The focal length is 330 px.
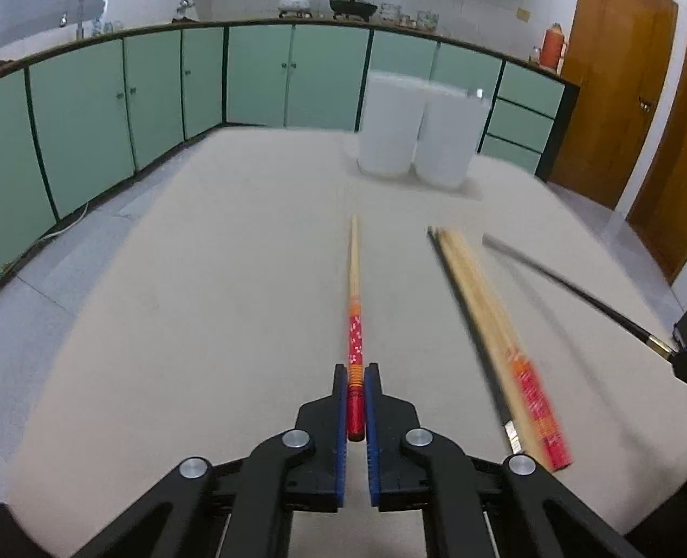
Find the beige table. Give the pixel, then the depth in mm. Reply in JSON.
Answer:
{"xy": [193, 325], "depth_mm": 197}

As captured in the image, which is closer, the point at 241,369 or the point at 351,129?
the point at 241,369

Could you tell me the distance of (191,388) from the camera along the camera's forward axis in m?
0.164

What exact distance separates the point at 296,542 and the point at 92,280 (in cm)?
111.1

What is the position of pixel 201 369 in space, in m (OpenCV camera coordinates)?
(-0.082, 0.051, 0.174)

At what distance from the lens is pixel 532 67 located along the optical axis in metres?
1.303

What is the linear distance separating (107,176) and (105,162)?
0.231 ft

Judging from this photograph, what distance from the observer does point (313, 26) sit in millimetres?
1487

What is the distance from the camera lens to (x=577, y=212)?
69.82 inches

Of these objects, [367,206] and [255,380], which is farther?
[367,206]

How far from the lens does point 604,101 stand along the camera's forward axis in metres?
1.588

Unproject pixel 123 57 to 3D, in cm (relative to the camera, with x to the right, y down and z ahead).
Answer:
(-97.5, -97.9, 97.0)

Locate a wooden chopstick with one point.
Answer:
(354,287)

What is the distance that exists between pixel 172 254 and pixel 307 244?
4.44 inches

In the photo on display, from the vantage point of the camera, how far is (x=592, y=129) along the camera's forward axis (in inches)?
69.30

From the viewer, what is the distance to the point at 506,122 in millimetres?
1556

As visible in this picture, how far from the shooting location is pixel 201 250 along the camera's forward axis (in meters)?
0.252

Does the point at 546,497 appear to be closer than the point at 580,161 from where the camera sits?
Yes

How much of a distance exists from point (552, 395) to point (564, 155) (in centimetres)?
255.4
